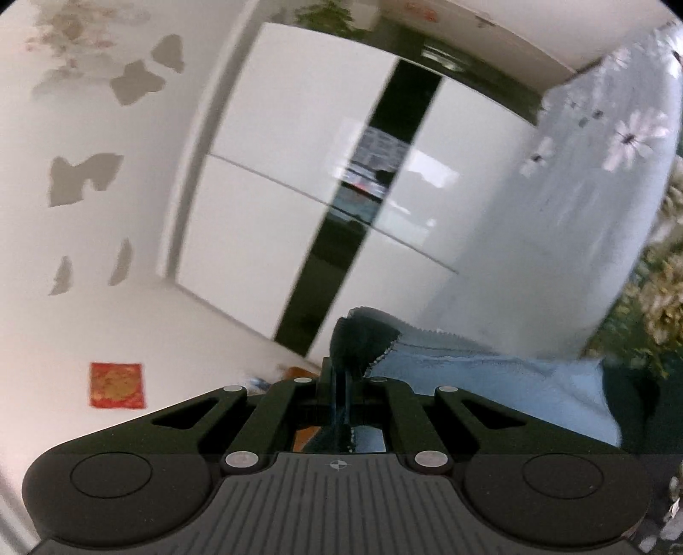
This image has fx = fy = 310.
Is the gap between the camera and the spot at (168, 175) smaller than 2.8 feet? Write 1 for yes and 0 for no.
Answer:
0
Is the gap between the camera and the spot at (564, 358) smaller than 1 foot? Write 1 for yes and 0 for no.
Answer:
0
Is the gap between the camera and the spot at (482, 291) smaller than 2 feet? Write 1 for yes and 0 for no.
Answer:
0
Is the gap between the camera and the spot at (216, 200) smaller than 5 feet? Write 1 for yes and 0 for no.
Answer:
0
